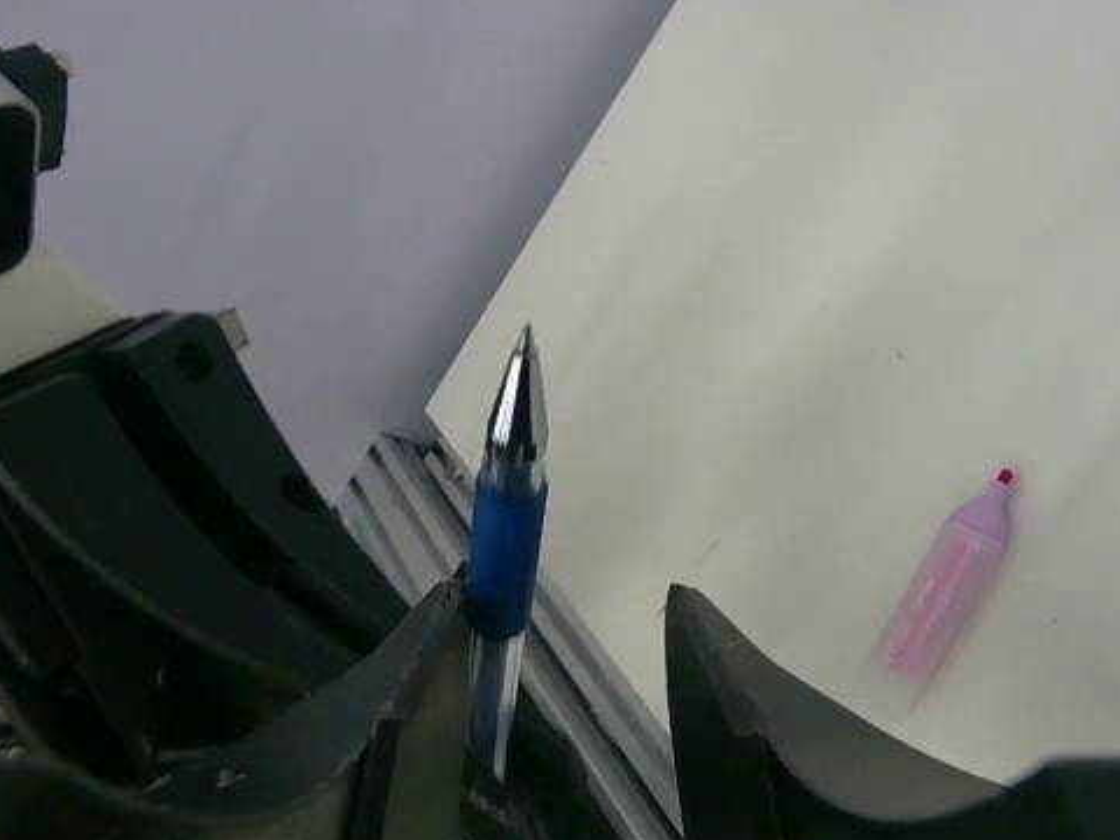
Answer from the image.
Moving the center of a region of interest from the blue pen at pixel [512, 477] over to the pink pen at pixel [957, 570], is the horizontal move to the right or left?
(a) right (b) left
a
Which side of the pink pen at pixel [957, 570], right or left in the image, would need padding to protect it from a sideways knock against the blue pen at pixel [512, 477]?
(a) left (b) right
a
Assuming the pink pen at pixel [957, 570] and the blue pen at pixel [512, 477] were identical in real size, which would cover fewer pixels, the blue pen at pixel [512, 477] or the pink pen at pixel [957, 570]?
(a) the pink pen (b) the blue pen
a
